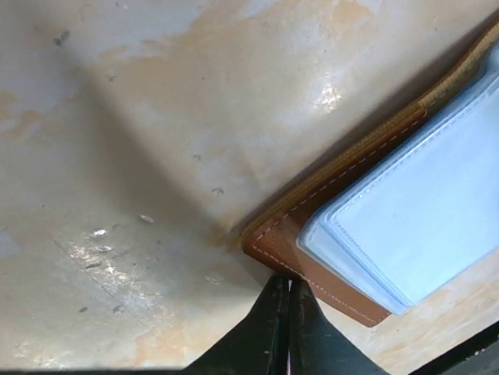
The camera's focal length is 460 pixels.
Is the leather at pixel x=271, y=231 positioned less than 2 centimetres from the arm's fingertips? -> Nope.
